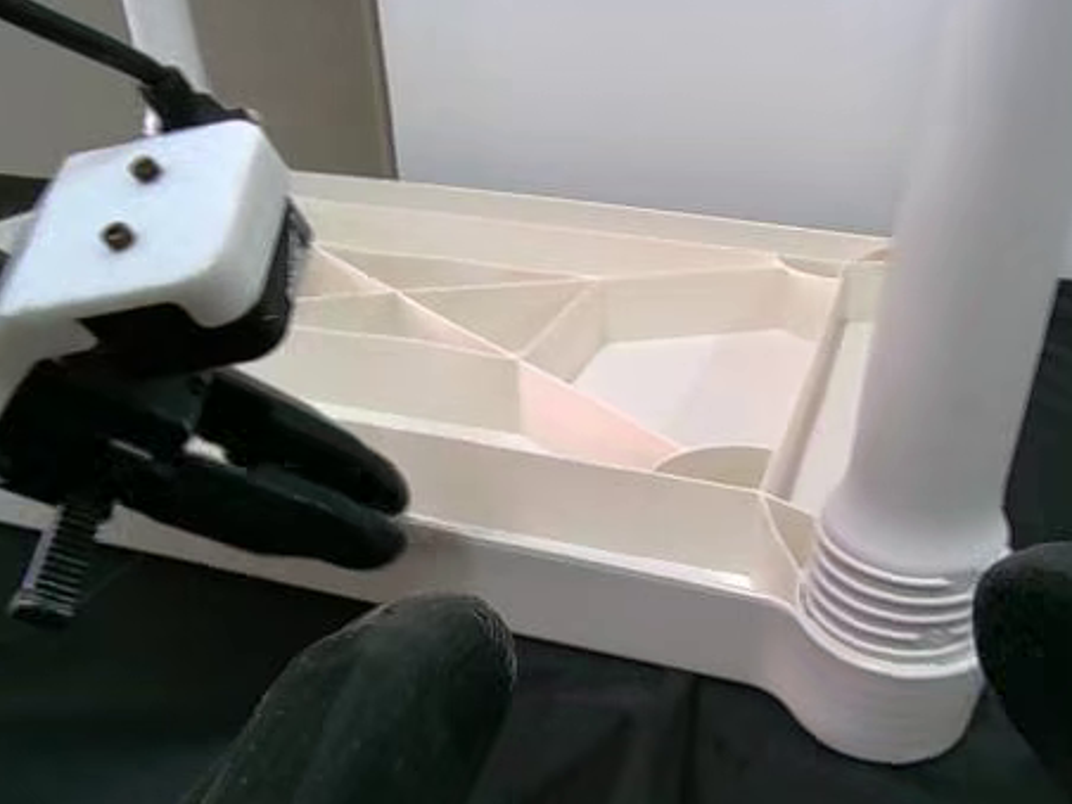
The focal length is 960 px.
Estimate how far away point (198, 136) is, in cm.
17.8
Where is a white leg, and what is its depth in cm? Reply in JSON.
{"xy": [1009, 91], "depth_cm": 15.9}
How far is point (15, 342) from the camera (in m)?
0.17
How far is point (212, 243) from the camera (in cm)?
16.3
